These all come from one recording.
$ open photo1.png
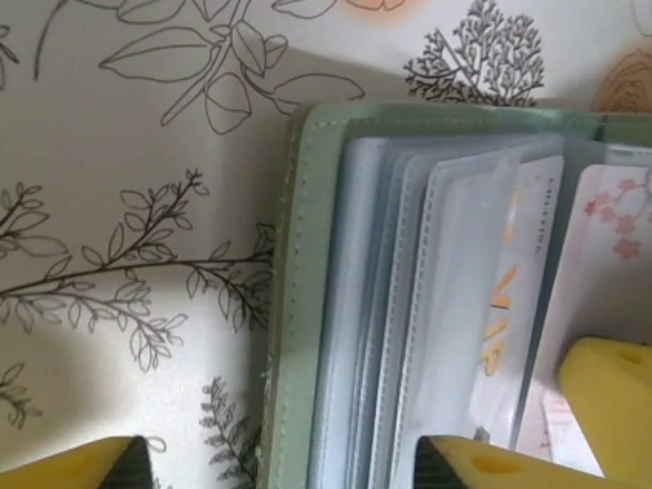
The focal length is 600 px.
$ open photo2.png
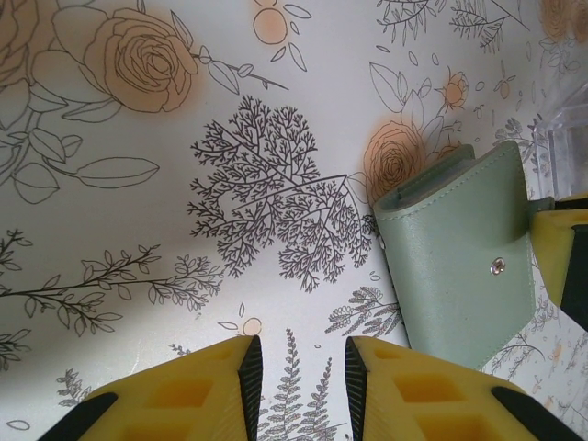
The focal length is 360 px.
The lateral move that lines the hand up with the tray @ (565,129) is 18.2 centimetres right.
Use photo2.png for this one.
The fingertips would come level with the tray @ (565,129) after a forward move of 17.8 centimetres.
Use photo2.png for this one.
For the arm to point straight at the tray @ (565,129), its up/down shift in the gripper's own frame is 2.3 centimetres up.
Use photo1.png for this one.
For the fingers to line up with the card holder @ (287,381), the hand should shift 0.1 centimetres right.
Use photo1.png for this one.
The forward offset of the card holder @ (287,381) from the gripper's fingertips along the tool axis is 2.2 centimetres.
